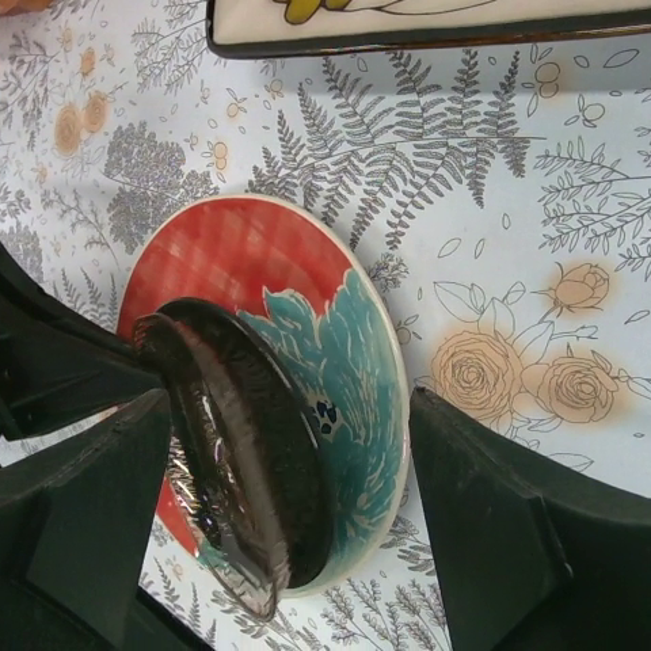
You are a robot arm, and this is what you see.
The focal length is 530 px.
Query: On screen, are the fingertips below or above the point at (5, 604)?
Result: above
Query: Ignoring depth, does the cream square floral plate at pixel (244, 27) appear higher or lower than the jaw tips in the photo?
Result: higher
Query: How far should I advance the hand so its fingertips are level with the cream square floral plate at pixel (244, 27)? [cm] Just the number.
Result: 17.5
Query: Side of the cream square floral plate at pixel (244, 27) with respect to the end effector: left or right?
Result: left
